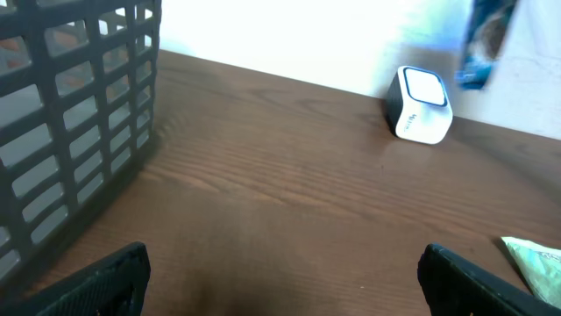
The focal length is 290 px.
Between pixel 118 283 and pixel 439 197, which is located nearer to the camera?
pixel 118 283

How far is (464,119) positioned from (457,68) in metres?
0.121

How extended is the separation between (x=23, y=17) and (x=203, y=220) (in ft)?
0.652

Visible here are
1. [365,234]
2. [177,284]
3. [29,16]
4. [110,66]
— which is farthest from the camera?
[365,234]

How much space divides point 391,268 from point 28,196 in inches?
11.36

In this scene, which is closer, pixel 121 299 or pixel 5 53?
pixel 121 299

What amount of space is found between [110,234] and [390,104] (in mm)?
476

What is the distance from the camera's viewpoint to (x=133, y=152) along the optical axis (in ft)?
0.879

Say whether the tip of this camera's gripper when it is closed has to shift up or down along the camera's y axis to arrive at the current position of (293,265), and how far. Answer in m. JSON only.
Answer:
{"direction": "down", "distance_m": 0.063}

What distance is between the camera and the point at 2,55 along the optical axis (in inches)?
4.94

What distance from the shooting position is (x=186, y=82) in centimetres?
48.3

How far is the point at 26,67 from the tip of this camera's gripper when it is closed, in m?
0.142

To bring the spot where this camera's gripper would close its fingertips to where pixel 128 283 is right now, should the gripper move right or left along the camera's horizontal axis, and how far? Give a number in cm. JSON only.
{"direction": "left", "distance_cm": 4.7}

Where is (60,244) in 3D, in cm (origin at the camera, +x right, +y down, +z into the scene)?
(-17.3, 6.7, 22.0)

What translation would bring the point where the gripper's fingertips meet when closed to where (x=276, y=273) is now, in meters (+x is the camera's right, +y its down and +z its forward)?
(-0.004, 0.067, 0.153)

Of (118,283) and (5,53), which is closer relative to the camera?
(118,283)

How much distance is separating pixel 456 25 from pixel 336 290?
20.34 inches

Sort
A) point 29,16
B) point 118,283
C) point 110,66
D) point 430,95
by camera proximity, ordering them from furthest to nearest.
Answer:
point 430,95
point 110,66
point 29,16
point 118,283

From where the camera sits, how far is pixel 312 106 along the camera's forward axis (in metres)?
0.509

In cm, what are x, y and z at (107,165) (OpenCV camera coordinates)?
(-14.1, 0.6, 22.7)

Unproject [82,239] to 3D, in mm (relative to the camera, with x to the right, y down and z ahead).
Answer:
(-167, 67, 235)

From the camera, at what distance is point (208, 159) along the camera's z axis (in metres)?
0.345

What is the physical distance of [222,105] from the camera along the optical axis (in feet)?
1.470

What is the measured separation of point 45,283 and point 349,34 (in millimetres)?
547

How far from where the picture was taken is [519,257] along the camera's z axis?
29.9cm

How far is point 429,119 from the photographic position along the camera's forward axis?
45.8 cm

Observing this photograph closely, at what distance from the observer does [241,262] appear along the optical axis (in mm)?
250
